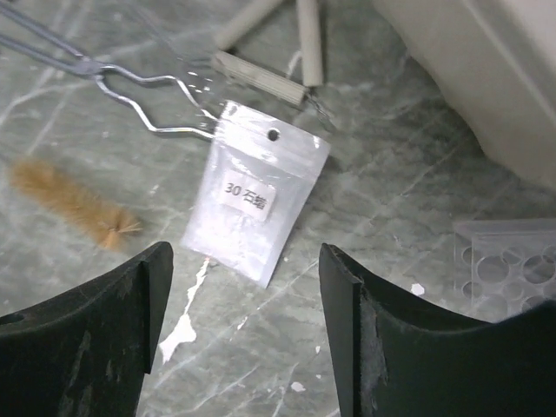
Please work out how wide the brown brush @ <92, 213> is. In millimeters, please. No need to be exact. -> About 21 mm.
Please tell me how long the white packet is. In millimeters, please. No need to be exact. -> Around 90 mm, longest side.
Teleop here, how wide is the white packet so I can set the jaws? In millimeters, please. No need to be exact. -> About 58 mm.
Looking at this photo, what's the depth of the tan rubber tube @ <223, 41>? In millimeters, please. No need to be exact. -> Somewhere near 211 mm.
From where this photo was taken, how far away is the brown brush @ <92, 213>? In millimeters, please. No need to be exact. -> Maybe 227 mm.
